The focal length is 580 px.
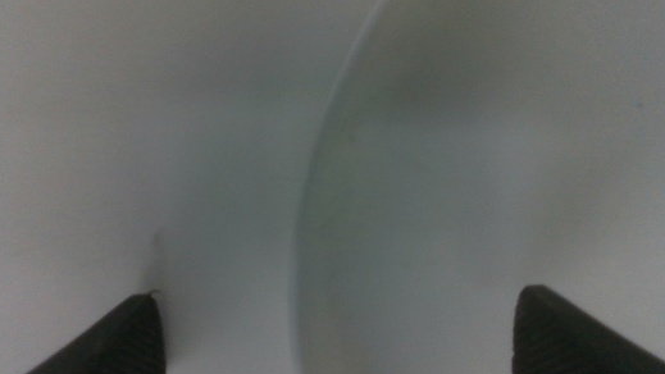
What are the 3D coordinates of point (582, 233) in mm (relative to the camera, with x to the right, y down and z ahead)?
(63, 12, 149)

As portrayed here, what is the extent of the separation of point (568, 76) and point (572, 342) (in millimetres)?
71

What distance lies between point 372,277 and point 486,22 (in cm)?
6.4

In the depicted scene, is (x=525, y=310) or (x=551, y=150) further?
(x=551, y=150)

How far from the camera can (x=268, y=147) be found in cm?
12.7

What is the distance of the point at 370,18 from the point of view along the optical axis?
127 millimetres

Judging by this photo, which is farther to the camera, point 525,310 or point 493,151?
point 493,151

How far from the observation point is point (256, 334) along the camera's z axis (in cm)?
13.4

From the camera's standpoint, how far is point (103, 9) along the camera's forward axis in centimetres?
11.6

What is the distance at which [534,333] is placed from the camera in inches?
4.28

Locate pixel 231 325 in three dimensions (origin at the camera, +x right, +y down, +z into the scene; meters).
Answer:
(-0.023, 0.032, 0.132)

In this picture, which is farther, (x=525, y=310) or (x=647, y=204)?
(x=647, y=204)

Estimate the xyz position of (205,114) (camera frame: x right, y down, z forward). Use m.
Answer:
(-0.027, -0.015, 0.123)

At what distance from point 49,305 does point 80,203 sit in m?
0.023

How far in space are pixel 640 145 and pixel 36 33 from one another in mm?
141

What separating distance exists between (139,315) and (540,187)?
9.7 cm

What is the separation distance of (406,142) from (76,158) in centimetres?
7.2

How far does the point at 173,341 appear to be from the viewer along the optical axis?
0.426 ft

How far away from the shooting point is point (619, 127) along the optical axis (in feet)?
0.480

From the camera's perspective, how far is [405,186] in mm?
136

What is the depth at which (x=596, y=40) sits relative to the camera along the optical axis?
0.140 metres
